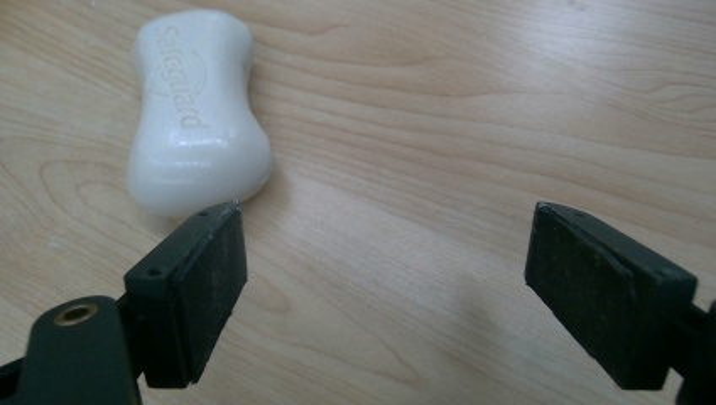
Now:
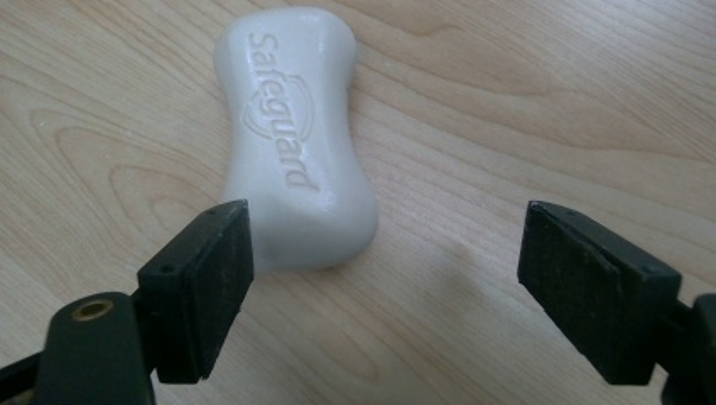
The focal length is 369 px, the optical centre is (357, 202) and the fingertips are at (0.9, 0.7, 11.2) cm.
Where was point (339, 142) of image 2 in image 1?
[230, 97]
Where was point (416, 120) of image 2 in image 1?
[313, 94]
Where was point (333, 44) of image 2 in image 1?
[225, 30]
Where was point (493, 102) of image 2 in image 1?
[378, 73]
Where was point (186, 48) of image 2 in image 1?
[116, 66]
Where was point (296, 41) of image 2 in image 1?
[193, 28]
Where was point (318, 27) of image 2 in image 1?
[212, 19]
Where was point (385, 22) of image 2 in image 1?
[285, 29]
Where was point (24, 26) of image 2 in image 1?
out of view
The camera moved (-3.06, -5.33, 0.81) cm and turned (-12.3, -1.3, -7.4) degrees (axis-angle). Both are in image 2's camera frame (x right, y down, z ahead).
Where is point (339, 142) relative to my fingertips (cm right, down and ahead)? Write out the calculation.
In image 1: (230, 97)
Lens distortion: small
Without the rotation = (230, 97) rotated by (12.3, 1.3, 7.4) degrees = (249, -11)
Disparity in y = -11 - 142 = -153 px
Pixels from centre = -11 - 202 = -213 px
Depth = (focal length * move down - pixels from centre * move ahead) / disparity = (369 * (-5.33) - (-213) * 0.81) / (-153) = (-1966.77 - (-172.53)) / (-153) = -1794.24 / (-153) = 11.7 cm
Right of the camera = (x - centre x) * depth / focal length = (339 - 357) * 11.7 / 369 = -0.6 cm
Down from the camera = (y - centre y) * depth / focal length = (142 - 202) * 11.7 / 369 = -1.9 cm
From the fingertips = (right, down, depth) - fingertips = (-0.6, -1.9, 11.7) - (0.9, 0.7, 11.2) = (-1.5, -2.6, 0.5) cm
If I closed now, would that point be between the fingertips? no
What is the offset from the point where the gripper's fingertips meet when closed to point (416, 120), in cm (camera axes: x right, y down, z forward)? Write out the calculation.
In image 1: (313, 94)
Lens distortion: small
Without the rotation = (313, 94) rotated by (12.3, 1.3, 7.4) degrees = (339, -4)
Disparity in y = -4 - 120 = -124 px
Pixels from centre = -4 - 202 = -206 px
Depth = (focal length * move down - pixels from centre * move ahead) / disparity = (369 * (-5.33) - (-206) * 0.81) / (-124) = (-1966.77 - (-166.86)) / (-124) = -1799.91 / (-124) = 14.5 cm
Right of the camera = (x - centre x) * depth / focal length = (416 - 357) * 14.5 / 369 = 2.3 cm
Down from the camera = (y - centre y) * depth / focal length = (120 - 202) * 14.5 / 369 = -3.2 cm
From the fingertips = (right, down, depth) - fingertips = (2.3, -3.2, 14.5) - (0.9, 0.7, 11.2) = (1.4, -3.9, 3.3) cm
If I closed now, would that point be between the fingertips? no
